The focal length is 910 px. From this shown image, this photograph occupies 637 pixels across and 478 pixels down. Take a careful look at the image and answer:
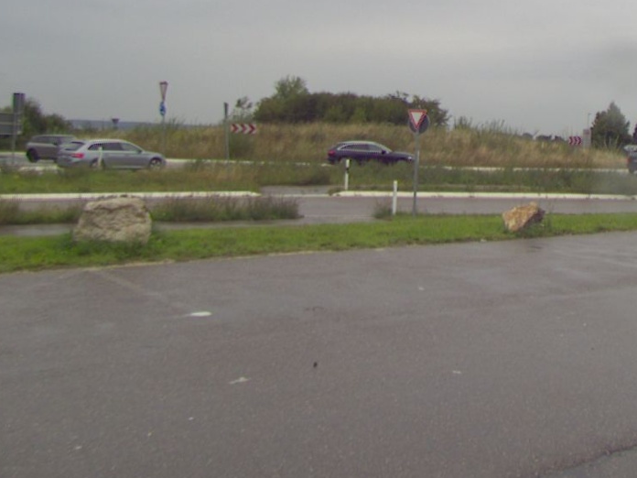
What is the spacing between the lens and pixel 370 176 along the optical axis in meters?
38.5

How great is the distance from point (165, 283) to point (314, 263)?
196cm

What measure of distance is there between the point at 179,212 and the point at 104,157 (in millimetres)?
17073

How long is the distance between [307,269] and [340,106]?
57.4m

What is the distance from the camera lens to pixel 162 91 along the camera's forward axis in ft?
125

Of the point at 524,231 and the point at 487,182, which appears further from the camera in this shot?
the point at 487,182

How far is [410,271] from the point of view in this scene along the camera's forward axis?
959 cm

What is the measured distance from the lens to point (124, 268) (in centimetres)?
965

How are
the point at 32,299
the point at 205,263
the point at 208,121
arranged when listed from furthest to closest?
1. the point at 208,121
2. the point at 205,263
3. the point at 32,299

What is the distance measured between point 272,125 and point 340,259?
176 feet

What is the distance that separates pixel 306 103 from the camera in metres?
67.0

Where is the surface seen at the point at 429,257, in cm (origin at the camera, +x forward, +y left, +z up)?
(1066, -131, -21)

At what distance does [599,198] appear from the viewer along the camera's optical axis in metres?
33.3

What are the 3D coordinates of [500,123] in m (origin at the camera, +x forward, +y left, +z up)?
(67.28, -13.75, 8.35)

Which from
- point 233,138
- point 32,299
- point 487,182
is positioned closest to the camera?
point 32,299

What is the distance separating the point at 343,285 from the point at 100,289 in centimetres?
215

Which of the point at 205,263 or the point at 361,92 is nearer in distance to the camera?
the point at 205,263

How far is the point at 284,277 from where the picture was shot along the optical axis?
30.0 ft

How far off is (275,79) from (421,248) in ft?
217

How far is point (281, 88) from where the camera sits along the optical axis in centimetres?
7621

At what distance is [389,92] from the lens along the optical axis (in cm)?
7170

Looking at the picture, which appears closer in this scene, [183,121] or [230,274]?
[230,274]

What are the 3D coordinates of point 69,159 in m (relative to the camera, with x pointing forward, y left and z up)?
(35.17, 9.12, 2.90)
